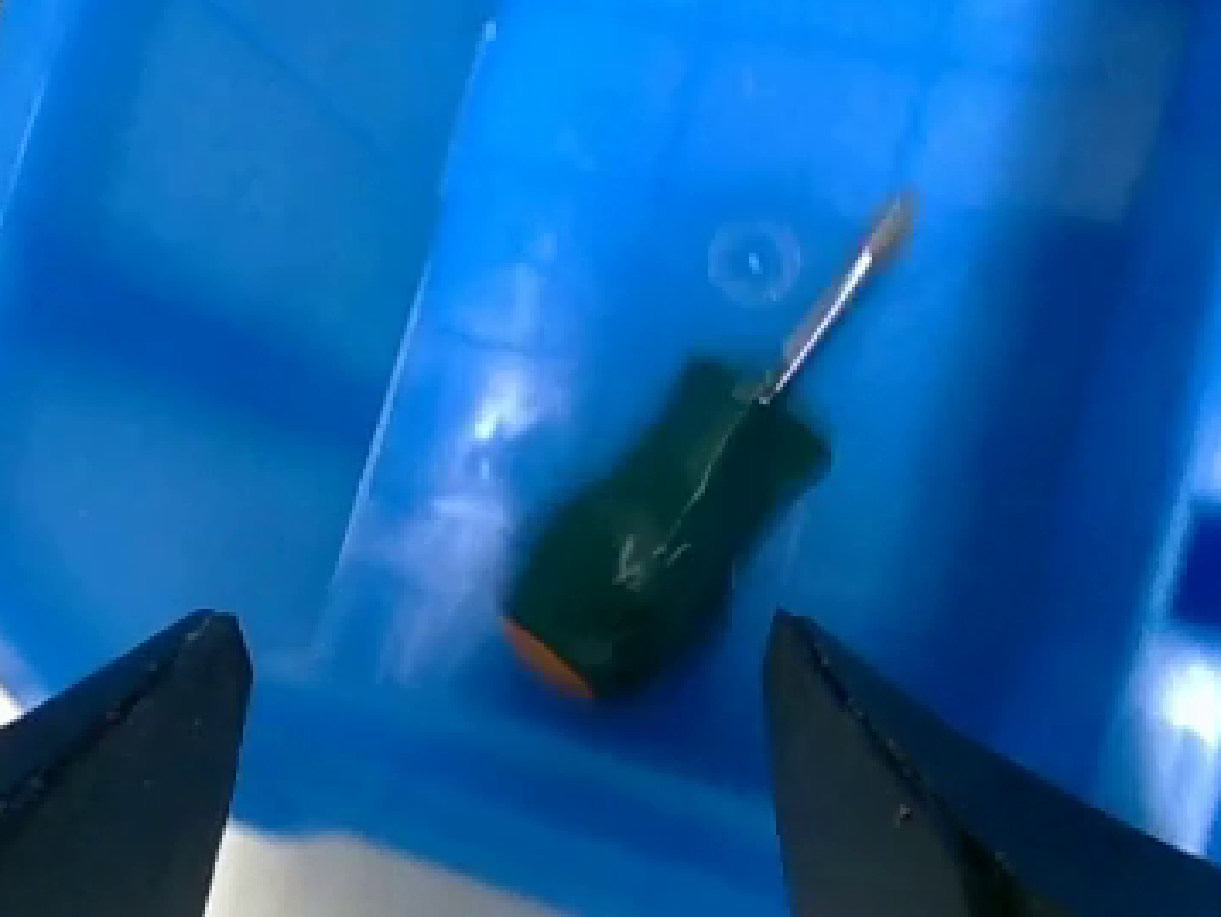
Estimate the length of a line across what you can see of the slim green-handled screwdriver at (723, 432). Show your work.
Actual size ≈ 2.9 cm
Endpoints: (675, 389), (794, 497)
Size in the image = √((794 − 675)² + (497 − 389)²) = 161 px
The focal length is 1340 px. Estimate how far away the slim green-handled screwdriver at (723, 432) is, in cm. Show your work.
Depth = focal length × actual size / size in the image = 1340 × 2.9 / 161 = 24.1 cm
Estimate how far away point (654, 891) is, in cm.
18.4
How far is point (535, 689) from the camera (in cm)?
24.5
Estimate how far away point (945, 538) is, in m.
0.227
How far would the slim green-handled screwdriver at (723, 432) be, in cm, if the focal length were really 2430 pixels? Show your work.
Depth = focal length × actual size / size in the image = 2430 × 2.9 / 161 = 43.8 cm
